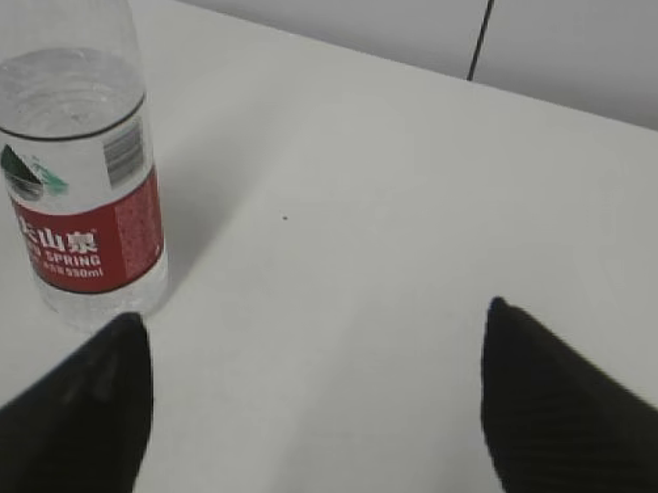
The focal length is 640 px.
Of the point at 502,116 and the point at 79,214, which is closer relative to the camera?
the point at 79,214

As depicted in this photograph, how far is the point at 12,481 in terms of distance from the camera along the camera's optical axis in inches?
2.78

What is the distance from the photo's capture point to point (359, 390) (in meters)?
0.318

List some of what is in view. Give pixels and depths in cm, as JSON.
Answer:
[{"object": "bottle", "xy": [72, 159], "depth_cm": 24.6}]

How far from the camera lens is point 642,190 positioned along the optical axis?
17.53 inches

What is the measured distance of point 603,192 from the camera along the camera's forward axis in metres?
0.442

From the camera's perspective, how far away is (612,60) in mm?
500

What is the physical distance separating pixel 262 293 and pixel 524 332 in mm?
258

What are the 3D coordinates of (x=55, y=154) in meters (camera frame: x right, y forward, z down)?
(-0.104, 0.243, -0.035)

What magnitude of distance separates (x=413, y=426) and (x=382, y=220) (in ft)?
0.454

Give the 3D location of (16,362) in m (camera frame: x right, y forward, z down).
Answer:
(-0.149, 0.312, 0.055)

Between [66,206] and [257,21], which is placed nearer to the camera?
[66,206]

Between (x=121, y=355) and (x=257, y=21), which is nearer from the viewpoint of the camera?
(x=121, y=355)

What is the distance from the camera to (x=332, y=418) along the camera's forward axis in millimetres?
306

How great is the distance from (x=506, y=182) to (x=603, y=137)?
4.16 inches

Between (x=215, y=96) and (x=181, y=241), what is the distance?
154 millimetres

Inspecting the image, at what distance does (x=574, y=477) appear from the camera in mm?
85

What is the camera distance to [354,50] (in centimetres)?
54.7
